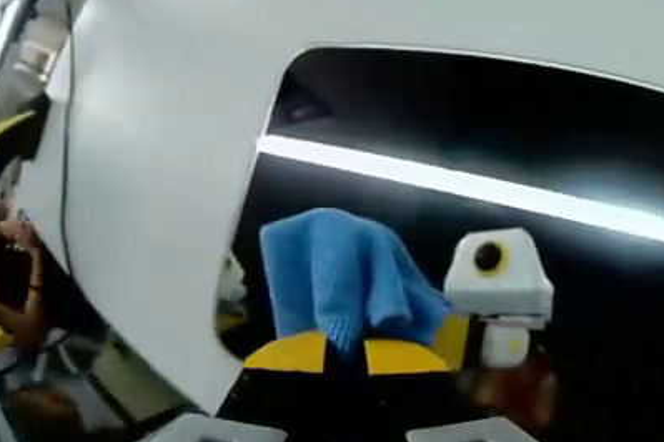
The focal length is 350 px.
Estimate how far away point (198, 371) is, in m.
0.17
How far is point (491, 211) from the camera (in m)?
0.12
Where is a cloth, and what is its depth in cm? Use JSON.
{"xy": [345, 279], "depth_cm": 10.7}
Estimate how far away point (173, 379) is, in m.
0.17
